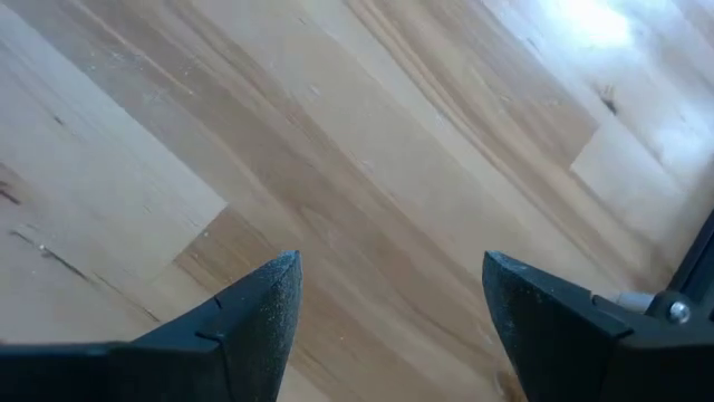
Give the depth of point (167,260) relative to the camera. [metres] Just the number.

0.145

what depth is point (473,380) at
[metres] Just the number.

0.169

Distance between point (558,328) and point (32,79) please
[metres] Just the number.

0.195

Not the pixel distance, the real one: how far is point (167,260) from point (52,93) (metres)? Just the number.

0.079

